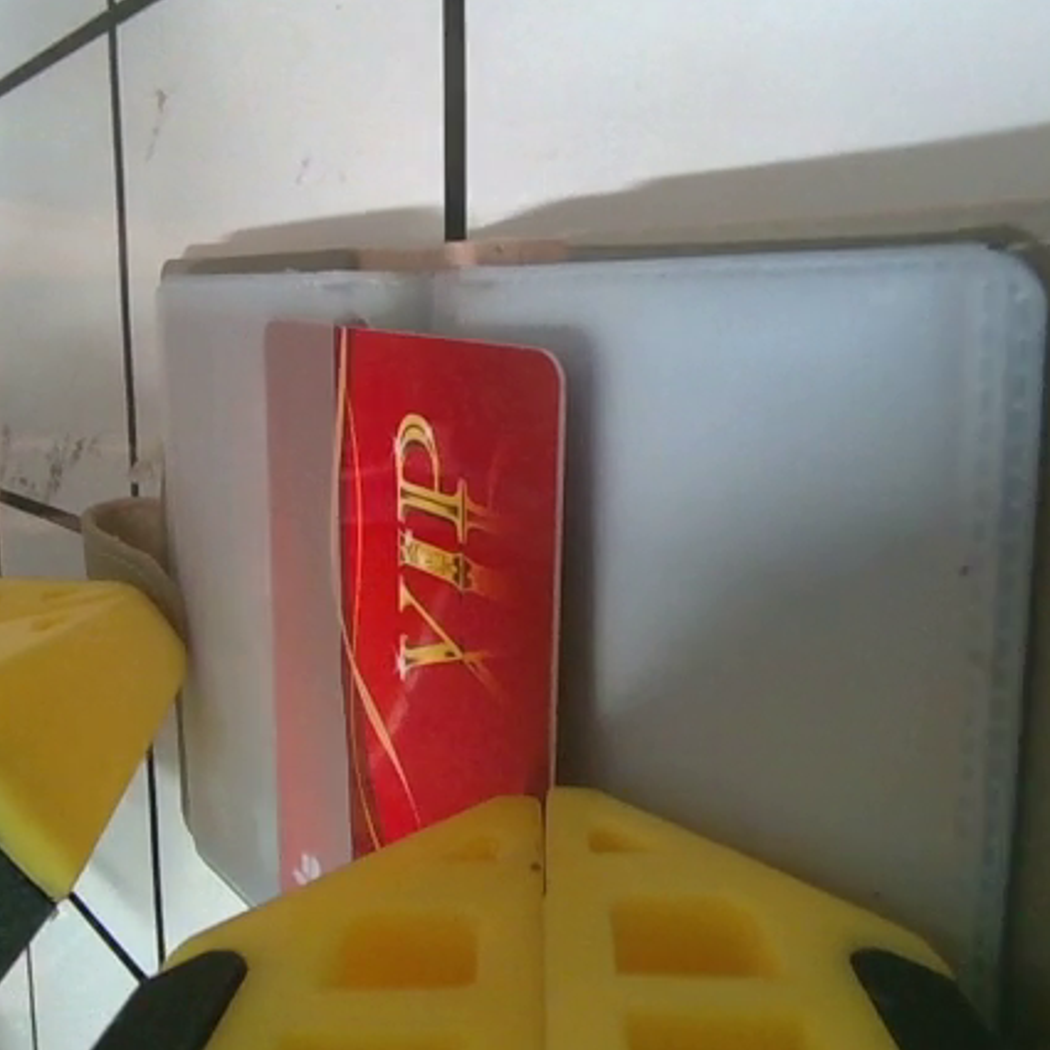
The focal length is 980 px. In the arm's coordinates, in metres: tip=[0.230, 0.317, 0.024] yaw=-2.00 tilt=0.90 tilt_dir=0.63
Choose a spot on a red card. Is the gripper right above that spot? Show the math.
Red card: at (453, 601)
Going straight down, the gripper lands at: (637, 808)
Error right in the picture ≈ -0.010 m
Error up in the picture ≈ 0.022 m
Picture right, in the arm's axes = (cos(yaw), sin(yaw)) = (cos(-2.00), sin(-2.00)) = (-0.416, -0.909)
Picture up, in the arm's axes = (-sin(yaw), cos(yaw)) = (0.909, -0.416)
Move = error right × picture right + error up × picture up = -0.010 × (-0.416, -0.909) + 0.022 × (0.909, -0.416) = (0.024, 0.000) m
New position = tip + move = (0.230, 0.317) + (0.024, 0.000) = (0.254, 0.317) m
Distance to move = √(0.024² + 0.000²) = 0.024 m
Lined up (within 0.02 m)? 0.024 ≥ 0.02, so no
